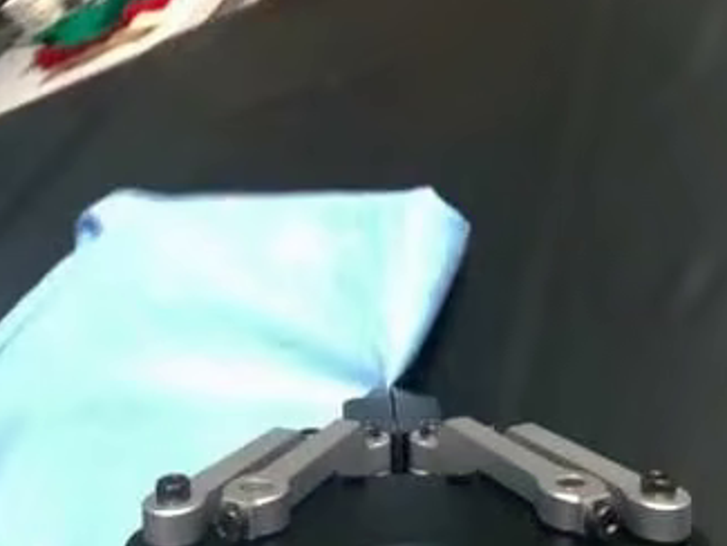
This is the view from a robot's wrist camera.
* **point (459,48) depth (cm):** 40
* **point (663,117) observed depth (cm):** 28
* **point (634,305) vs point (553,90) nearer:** point (634,305)
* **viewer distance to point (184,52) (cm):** 68
